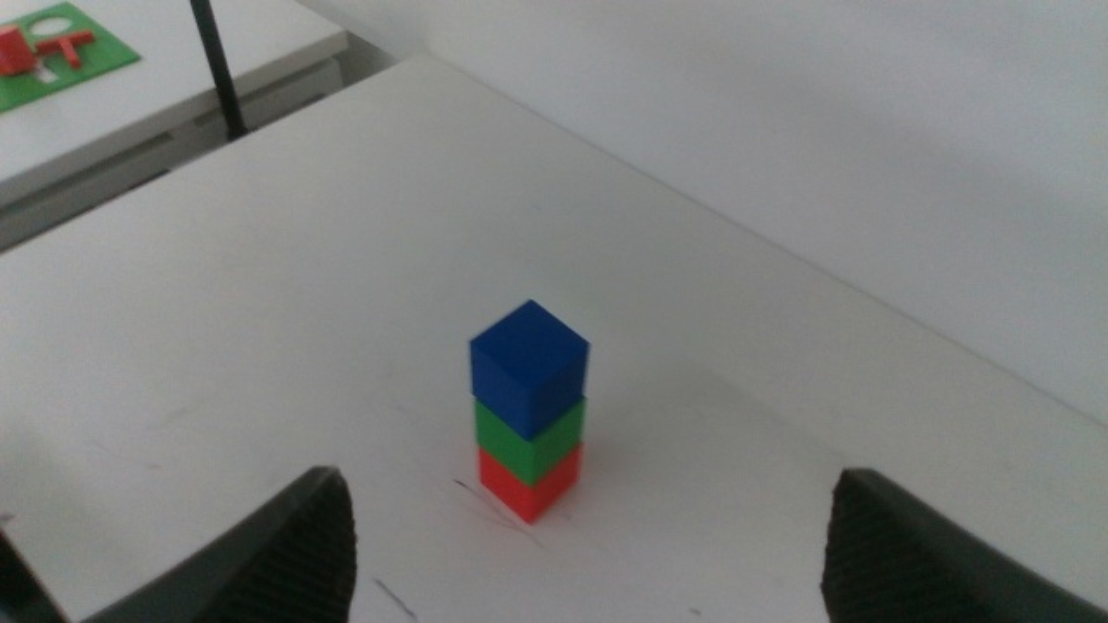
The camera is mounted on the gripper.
Q1. How far is the green board near (106, 54) away from the blue cube near (528, 355)?
A1. ~72.9 centimeters

Q2. Judging by the image, how wide do you think the blue cube is?
A2. ~6.8 centimeters

Q3. Please report the distance between the lens and the dark rod.
A3. ~81.8 centimeters

